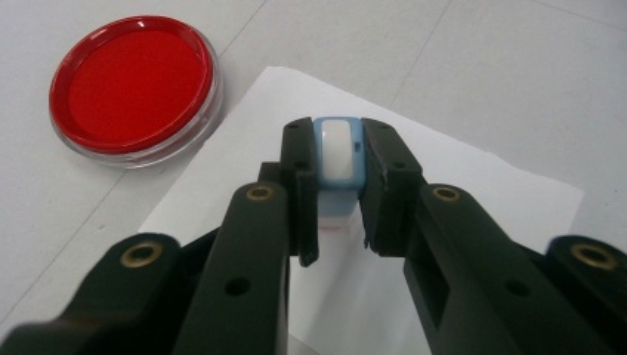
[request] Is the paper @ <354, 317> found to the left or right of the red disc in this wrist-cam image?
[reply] right
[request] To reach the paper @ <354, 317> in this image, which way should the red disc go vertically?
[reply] down
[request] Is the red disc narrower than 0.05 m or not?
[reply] nope
